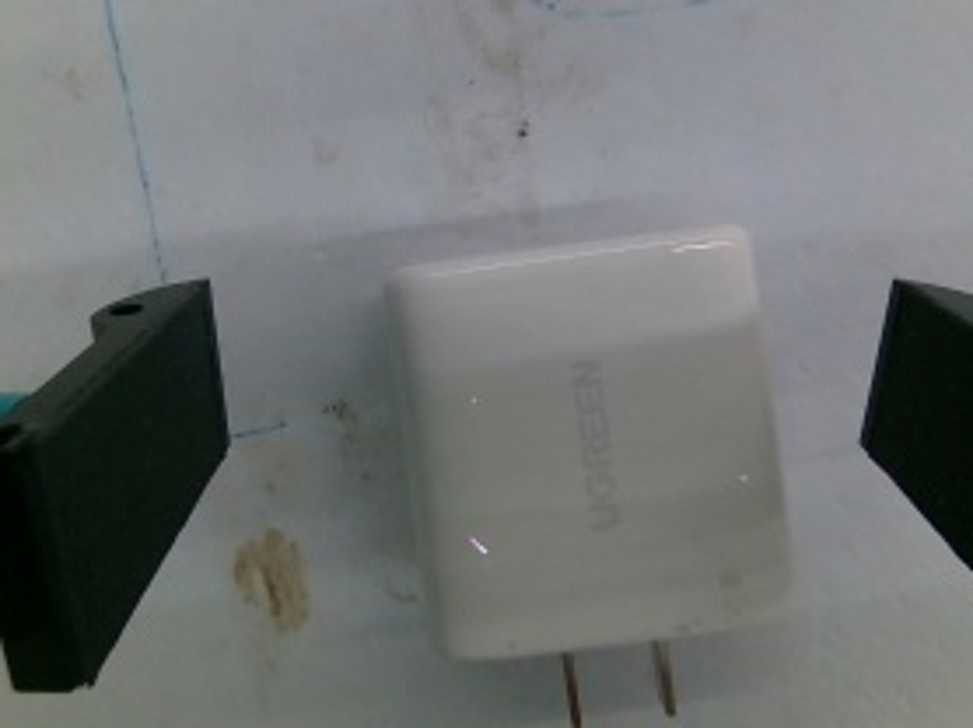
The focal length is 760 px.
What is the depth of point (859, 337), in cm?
11.8
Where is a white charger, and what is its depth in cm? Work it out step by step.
Location: (593, 446)
Endpoints: (560, 249), (614, 644)
Apparent span = √((614 - 560)² + (644 - 249)²) = 399 px
Actual span ≈ 4.9 cm
Distance = focal length · actual span / apparent span = 760 · 4.9 / 399 = 9.3 cm
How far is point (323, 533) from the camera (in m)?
0.120
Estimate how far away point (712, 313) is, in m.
0.093
